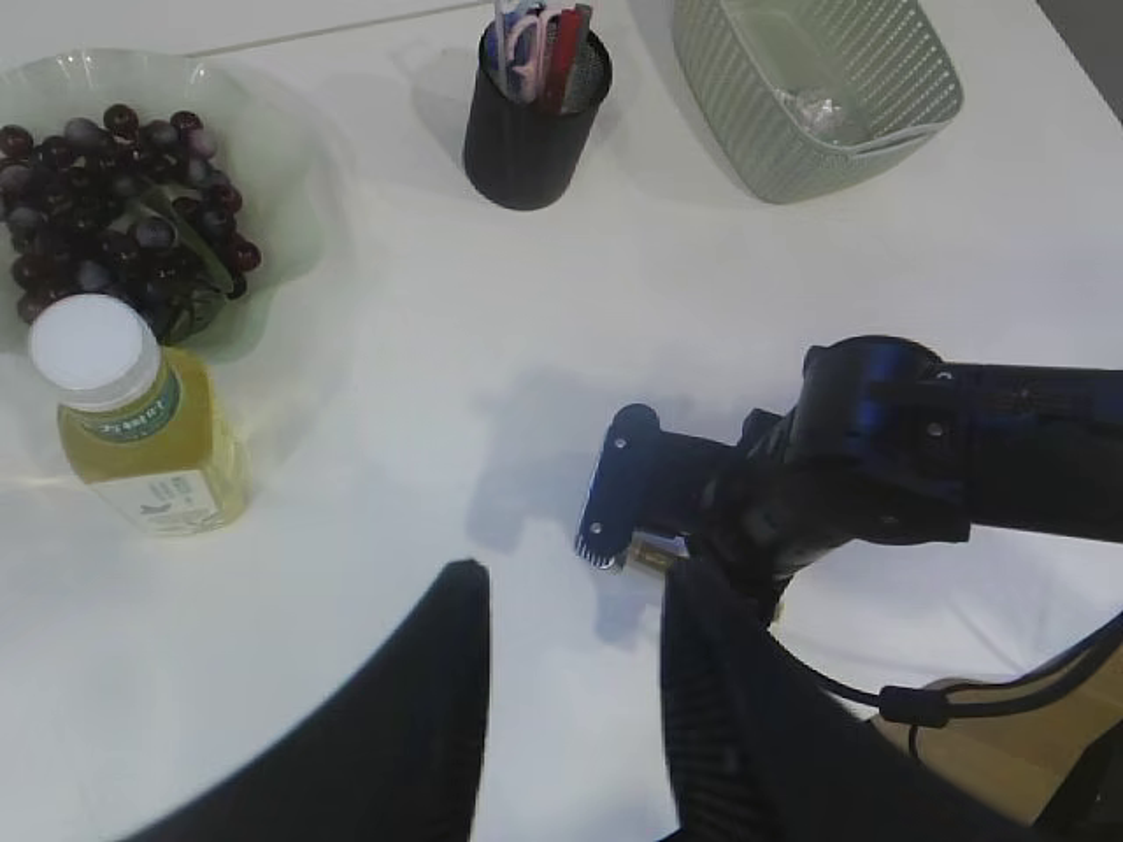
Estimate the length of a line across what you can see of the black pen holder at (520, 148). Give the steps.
Physical size ≈ 7.7 cm
Edges: (471, 108), (591, 126)
Apparent size = √((591 − 471)² + (126 − 108)²) = 121 px
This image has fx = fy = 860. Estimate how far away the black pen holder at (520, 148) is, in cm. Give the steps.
Depth = focal length × physical size / apparent size = 860 × 7.7 / 121 = 54.7 cm
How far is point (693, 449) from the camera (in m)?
0.444
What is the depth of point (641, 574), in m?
0.533
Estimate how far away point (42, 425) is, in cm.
49.3
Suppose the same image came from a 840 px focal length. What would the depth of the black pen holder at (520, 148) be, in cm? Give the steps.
Depth = focal length × physical size / apparent size = 840 × 7.7 / 121 = 53.5 cm
